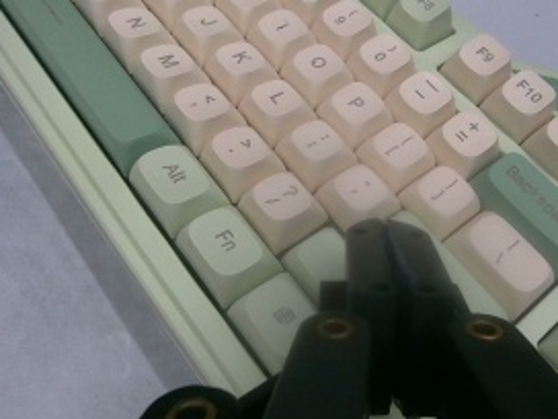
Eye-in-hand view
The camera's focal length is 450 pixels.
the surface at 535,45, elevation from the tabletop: 0.00 m.
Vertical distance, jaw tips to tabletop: 0.03 m.
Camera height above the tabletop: 0.13 m.
